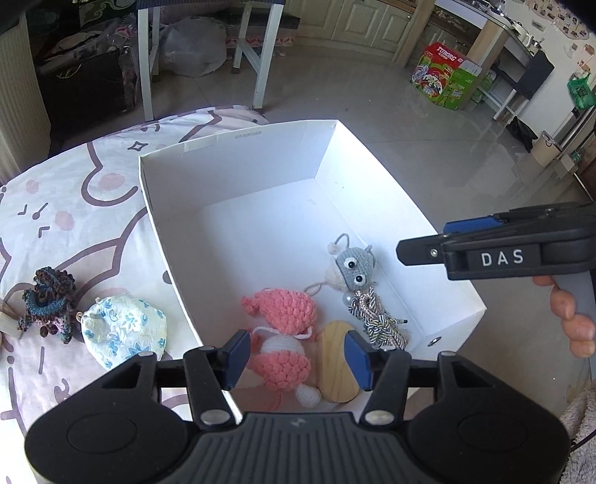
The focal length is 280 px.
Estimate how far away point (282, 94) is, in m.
0.872
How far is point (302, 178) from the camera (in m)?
0.422
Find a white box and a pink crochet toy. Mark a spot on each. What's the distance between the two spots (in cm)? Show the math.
White box: pixel (247, 209), depth ≈ 37.5 cm
Pink crochet toy: pixel (282, 367), depth ≈ 24.3 cm
Offset in the image plane ≈ 18.3 cm
Depth offset = 37.5 − 24.3 = 13.2 cm
Straight-line distance = √(offset in the image plane² + depth offset²) = √(18.3² + 13.2²) = 22.6 cm
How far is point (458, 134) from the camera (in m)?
1.135
